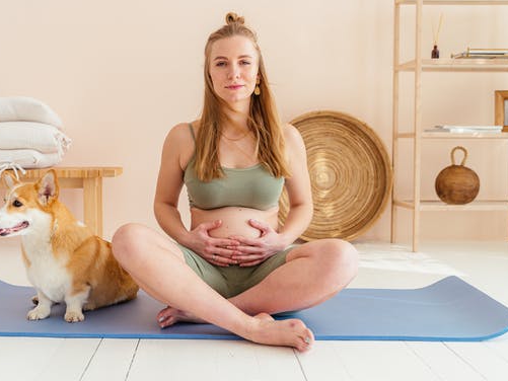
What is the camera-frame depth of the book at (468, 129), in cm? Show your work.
Edge pixels: (425, 129), (502, 129)
Physical size across the view ≈ 33.9 cm
Apparent size = 502 − 425 = 77 px
Focal length ≈ 700 px
Distance = focal length × physical size / apparent size = 700 × 33.9 / 77 = 308.2 cm
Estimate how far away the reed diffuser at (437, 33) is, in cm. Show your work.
Edge pixels: (440, 14), (437, 59)
Physical size across the view ≈ 21.9 cm
Apparent size = √((440 − 437)² + (59 − 14)²) = 45 px
Distance = focal length × physical size / apparent size = 700 × 21.9 / 45 = 340.7 cm
